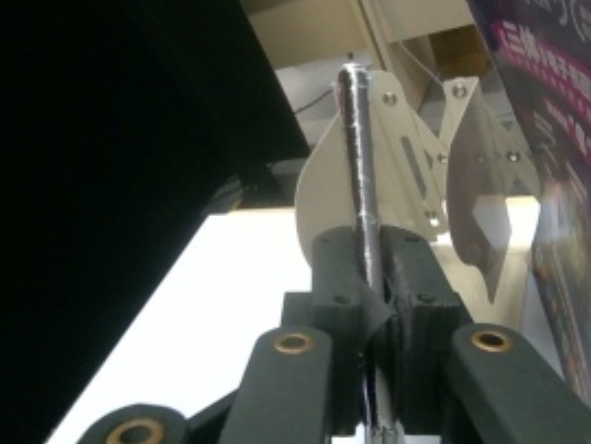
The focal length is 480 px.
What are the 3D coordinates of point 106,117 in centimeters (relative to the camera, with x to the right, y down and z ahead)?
(-53.0, -29.4, 138.3)

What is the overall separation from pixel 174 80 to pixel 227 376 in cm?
128.1

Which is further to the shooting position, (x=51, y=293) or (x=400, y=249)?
(x=51, y=293)

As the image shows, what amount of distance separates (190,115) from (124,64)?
274mm

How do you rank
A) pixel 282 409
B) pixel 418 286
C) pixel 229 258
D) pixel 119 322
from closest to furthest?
pixel 282 409
pixel 418 286
pixel 229 258
pixel 119 322

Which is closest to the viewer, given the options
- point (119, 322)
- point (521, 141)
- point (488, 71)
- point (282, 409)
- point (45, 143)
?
point (282, 409)

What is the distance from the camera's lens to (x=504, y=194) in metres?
0.340

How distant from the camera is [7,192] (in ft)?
3.803

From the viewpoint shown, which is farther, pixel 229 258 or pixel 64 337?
pixel 64 337

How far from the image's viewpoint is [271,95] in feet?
4.997

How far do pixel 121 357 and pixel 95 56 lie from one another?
1.101m

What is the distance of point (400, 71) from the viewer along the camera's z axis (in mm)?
1691

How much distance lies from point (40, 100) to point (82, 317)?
0.571m

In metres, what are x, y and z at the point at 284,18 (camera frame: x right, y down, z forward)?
(-0.035, -0.704, 1.672)

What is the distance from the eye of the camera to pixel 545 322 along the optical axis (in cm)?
32.1

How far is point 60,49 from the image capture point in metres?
1.271

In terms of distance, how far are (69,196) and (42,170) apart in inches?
3.66

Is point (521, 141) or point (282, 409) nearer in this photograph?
point (282, 409)

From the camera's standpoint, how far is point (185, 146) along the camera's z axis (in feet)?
5.362

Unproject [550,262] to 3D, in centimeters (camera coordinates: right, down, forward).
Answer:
(17.0, 2.7, 30.8)

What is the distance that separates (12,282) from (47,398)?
0.313m

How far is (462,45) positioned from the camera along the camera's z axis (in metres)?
1.794

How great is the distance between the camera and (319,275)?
8.8 centimetres
